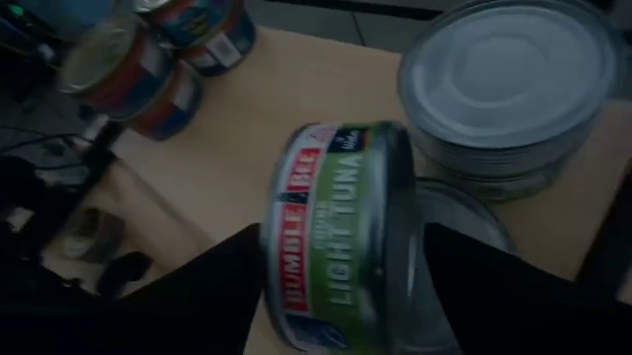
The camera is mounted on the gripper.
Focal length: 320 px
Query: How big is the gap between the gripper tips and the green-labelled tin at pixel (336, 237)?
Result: The green-labelled tin at pixel (336, 237) lies roughly 1.0 in from the fingertips.
